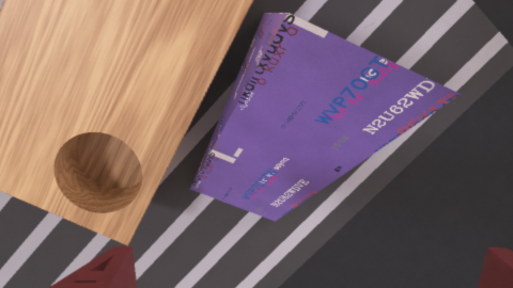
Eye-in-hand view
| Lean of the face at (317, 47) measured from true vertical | 43° |
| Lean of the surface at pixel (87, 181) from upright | 1° |
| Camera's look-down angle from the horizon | 73° |
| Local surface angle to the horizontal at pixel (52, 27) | 0° |
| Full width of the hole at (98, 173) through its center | 1.7 inches |
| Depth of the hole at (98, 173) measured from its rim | 1.4 inches |
